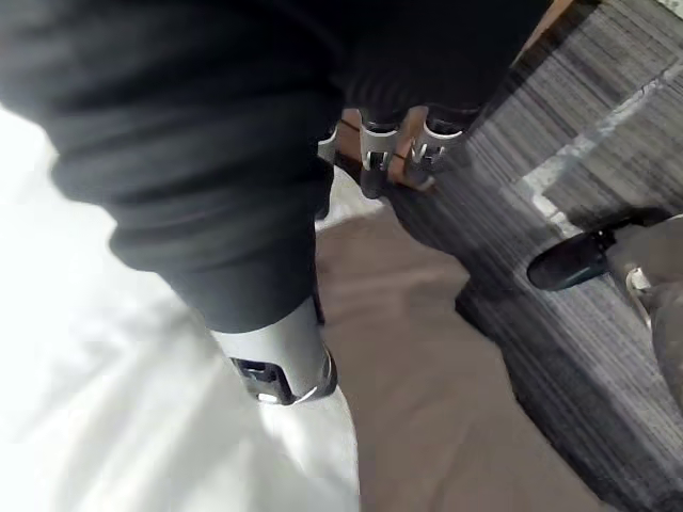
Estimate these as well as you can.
### quick q: the spot at x=415, y=205 under 10 in from the cam?
[1] No [2] Yes
1

### I'm trying to figure out if the spot at x=594, y=313 or the spot at x=310, y=313 is closer to the camera. Which?
[1] the spot at x=594, y=313 [2] the spot at x=310, y=313
2

### quick q: the spot at x=635, y=363 under 35 in from the cam?
[1] Yes [2] No
1

### Please tell me the depth of the spot at x=498, y=127 as seen from the camera.
[1] 49.7 in [2] 22.9 in
2

### Depth estimate for the spot at x=507, y=65, please.
[1] 2.8 in [2] 1.3 in
1

### the depth at the spot at x=646, y=204?
[1] 18.9 in [2] 10.6 in
1

